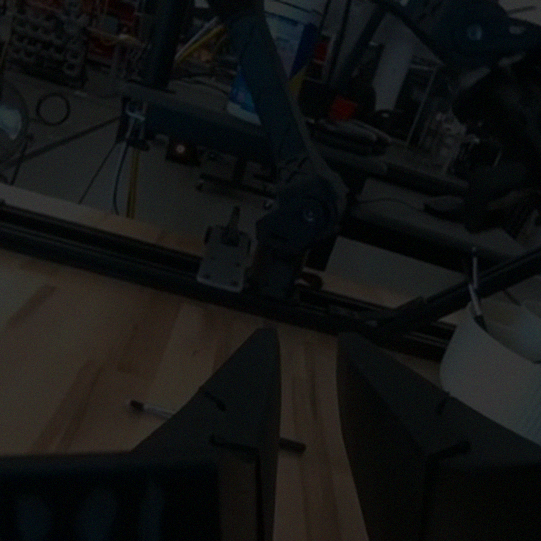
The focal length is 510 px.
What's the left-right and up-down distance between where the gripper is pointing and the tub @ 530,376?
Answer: right: 204 mm, down: 172 mm
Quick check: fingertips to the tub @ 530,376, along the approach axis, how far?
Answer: ~261 mm
